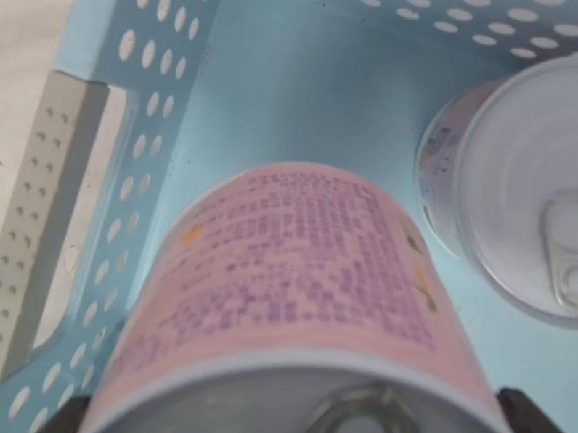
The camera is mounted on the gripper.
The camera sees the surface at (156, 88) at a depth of 0.167 m.
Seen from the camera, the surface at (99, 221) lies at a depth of 0.167 m.
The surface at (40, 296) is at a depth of 0.143 m.
